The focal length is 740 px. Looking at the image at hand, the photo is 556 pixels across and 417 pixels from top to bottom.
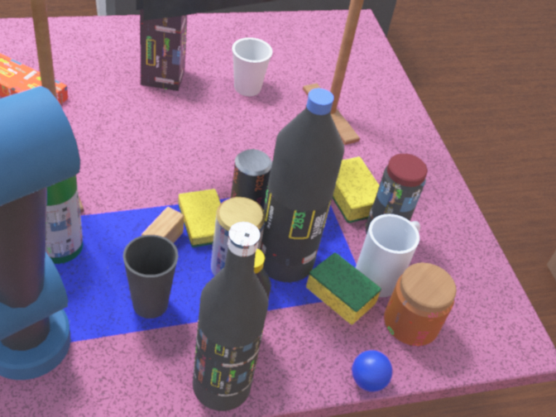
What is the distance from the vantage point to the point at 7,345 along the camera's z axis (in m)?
0.904

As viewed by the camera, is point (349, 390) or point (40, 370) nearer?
point (40, 370)

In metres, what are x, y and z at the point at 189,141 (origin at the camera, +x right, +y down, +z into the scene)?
(-0.150, -0.113, 1.249)

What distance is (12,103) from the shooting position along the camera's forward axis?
0.606 meters

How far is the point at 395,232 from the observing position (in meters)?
1.073

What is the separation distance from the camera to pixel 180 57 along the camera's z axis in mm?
1290

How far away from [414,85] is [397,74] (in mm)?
1383

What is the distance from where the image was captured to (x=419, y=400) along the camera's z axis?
1003 millimetres

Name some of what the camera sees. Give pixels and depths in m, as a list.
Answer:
- cup [250, 69]: 1.297 m
- box [11, 77]: 1.255 m
- jar [420, 304]: 0.964 m
- bottle [230, 326]: 0.790 m

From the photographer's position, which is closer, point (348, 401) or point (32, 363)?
point (32, 363)

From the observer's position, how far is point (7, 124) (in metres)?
0.591

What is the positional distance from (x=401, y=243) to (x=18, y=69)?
0.719 m

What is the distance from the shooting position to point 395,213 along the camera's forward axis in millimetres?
1084

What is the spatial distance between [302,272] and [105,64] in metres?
0.582

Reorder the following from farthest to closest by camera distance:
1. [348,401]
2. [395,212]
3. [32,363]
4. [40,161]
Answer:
[395,212]
[348,401]
[32,363]
[40,161]

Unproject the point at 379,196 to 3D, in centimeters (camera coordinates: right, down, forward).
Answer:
(14.9, -1.8, 108.8)

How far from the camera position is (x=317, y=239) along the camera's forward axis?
3.371 feet

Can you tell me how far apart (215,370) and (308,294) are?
0.248 m
